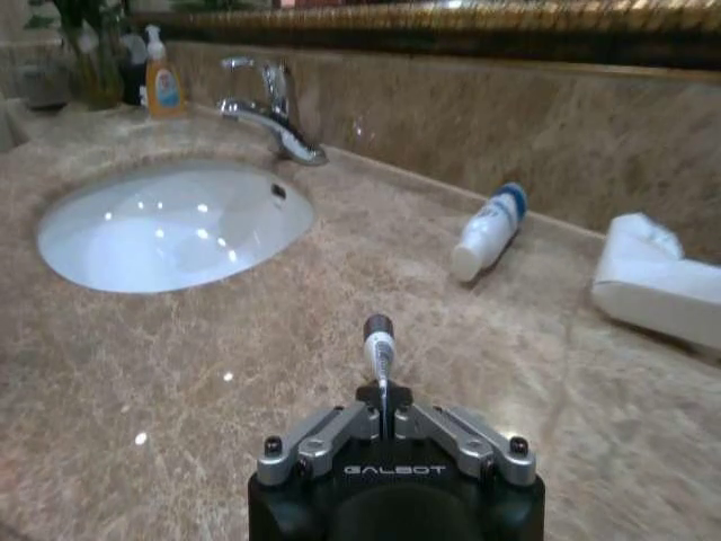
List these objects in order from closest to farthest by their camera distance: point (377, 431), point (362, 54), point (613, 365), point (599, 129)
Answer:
point (377, 431) < point (613, 365) < point (599, 129) < point (362, 54)

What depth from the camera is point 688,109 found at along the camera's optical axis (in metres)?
0.333

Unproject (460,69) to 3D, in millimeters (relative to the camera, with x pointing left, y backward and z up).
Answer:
(-126, -479, 205)

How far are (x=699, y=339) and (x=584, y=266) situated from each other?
11.4 centimetres

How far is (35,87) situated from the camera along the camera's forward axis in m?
1.003

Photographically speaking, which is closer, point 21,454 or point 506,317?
point 21,454

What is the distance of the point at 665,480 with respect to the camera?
0.196m

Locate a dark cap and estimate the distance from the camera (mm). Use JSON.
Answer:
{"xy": [379, 325], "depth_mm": 238}

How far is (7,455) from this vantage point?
8.24 inches

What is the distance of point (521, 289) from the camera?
0.336 meters

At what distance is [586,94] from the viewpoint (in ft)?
1.265

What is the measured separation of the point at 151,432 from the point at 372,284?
195 mm

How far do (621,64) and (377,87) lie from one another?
32.8 cm

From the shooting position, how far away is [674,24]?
0.320 metres

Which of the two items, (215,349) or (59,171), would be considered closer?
(215,349)

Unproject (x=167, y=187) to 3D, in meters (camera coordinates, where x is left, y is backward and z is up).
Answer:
(0.365, -0.672, 0.125)

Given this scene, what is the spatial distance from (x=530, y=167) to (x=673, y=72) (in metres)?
0.143

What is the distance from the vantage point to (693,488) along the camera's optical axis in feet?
0.630
